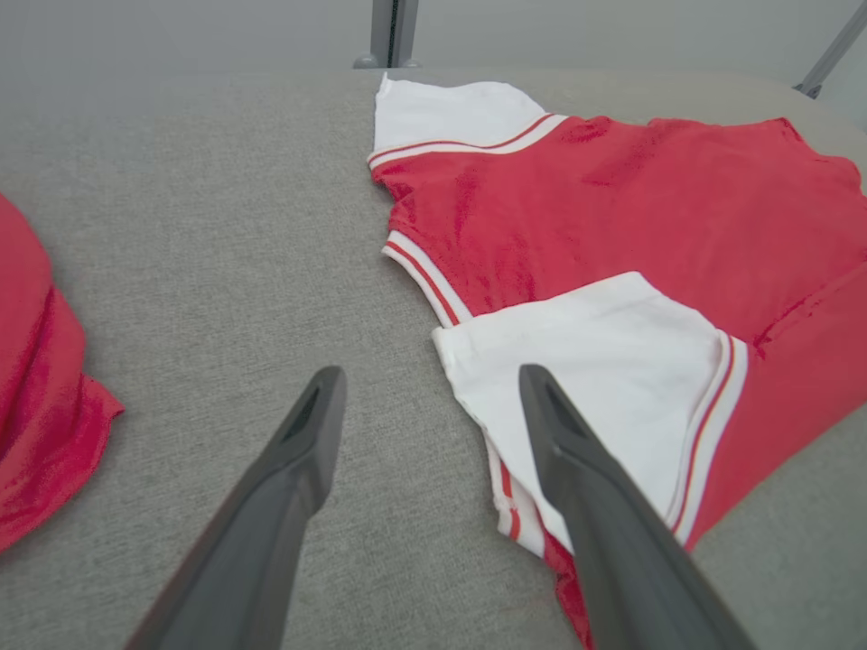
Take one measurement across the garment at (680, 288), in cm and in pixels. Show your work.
Physical span ≈ 36.2 cm
Edges: (403, 81), (847, 413)
Span in the image = sqrt((847 - 403)^2 + (413 - 81)^2) = 554 px
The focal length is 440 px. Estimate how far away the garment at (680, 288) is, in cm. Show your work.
Depth = focal length * physical span / span in the image = 440 * 36.2 / 554 = 28.8 cm
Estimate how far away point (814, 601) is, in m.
0.179
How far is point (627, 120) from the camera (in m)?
0.371
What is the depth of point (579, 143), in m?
0.309
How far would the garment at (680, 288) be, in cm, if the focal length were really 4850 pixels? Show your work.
Depth = focal length * physical span / span in the image = 4850 * 36.2 / 554 = 316.9 cm
